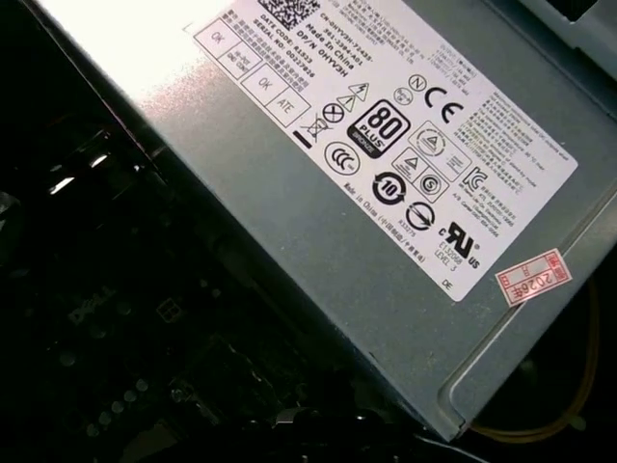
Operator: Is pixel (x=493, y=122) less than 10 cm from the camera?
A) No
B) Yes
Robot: B
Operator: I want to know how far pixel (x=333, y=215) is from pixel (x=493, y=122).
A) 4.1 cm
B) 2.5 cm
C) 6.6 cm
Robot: A
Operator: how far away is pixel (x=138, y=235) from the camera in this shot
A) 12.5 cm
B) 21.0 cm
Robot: B
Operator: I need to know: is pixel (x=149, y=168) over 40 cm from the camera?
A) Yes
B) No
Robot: B
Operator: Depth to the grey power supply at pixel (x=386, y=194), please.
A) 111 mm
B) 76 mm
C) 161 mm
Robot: B
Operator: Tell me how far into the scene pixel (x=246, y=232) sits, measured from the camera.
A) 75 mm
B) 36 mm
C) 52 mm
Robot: A
